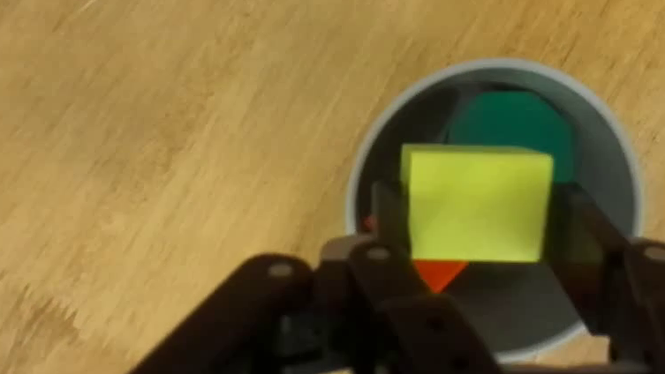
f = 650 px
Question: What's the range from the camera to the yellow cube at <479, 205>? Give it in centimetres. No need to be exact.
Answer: 16 cm

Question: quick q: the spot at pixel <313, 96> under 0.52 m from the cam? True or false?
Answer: True

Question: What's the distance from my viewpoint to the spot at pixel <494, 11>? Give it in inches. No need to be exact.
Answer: 9 in

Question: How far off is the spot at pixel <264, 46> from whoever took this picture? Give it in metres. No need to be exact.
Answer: 0.23 m

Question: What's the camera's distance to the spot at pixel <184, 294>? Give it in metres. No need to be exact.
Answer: 0.24 m

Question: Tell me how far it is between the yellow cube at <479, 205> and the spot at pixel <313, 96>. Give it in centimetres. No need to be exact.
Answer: 9 cm

